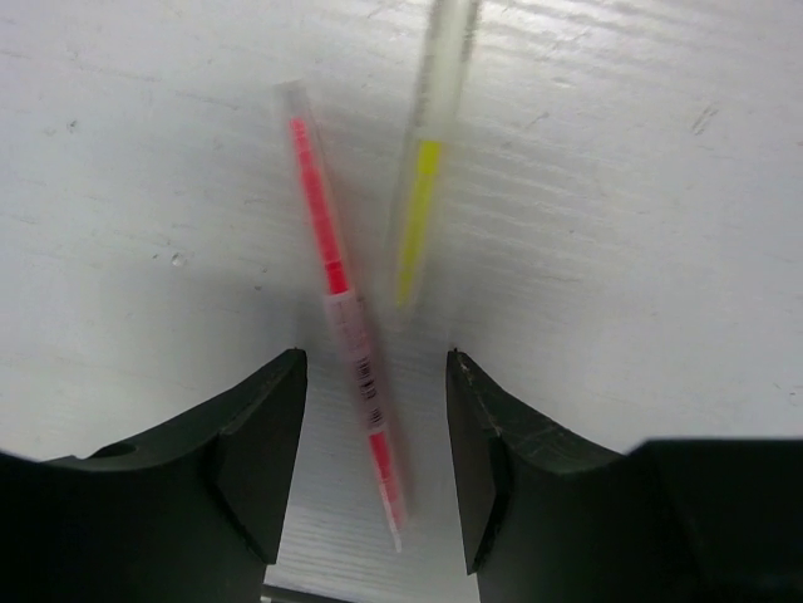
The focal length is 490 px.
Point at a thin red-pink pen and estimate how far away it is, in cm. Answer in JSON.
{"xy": [341, 300], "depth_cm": 14.4}
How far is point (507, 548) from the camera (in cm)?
7.1
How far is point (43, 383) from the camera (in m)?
0.163
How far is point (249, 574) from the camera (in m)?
0.093
